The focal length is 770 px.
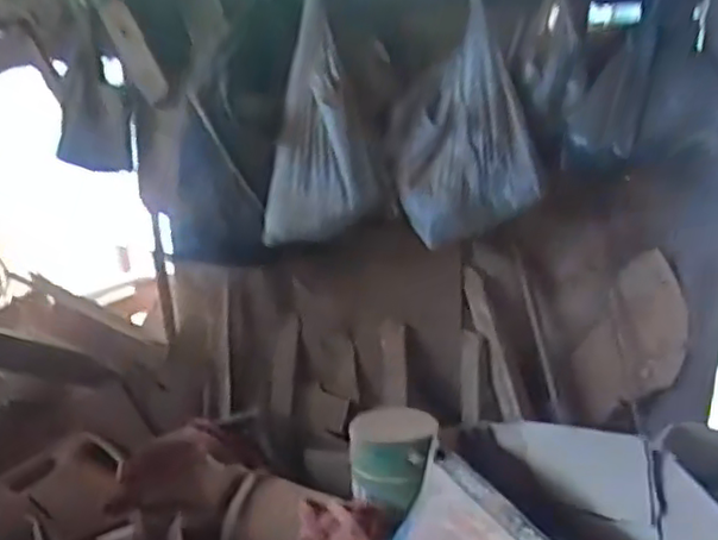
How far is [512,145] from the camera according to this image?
1467 millimetres

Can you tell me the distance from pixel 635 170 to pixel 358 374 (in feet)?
2.375

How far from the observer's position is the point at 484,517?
121.0 cm

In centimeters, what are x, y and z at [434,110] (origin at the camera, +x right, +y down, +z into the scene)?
(13.1, -27.6, 137.2)

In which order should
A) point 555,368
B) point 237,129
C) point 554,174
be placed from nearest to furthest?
point 237,129
point 554,174
point 555,368

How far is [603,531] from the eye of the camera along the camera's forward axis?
51.71 inches

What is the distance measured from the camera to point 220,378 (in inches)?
73.16

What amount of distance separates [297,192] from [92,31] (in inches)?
19.75

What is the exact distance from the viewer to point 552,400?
1844mm

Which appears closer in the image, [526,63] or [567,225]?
[526,63]

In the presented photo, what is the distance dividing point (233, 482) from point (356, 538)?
0.346m

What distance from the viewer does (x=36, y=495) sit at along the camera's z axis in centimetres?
160.2

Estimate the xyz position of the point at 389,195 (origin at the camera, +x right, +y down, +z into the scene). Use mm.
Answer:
(58, -141, 1501)

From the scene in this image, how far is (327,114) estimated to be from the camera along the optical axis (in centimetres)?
139.7

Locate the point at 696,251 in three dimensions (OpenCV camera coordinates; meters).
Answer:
(0.705, -0.037, 1.640)

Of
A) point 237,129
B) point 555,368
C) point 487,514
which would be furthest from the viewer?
point 555,368

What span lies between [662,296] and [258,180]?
90.5 centimetres

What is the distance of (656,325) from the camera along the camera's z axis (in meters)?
1.741

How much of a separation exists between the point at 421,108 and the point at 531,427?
634mm

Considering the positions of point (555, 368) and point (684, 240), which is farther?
point (555, 368)

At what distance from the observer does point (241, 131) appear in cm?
139.8

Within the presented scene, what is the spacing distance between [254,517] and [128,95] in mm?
846

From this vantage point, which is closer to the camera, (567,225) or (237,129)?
(237,129)
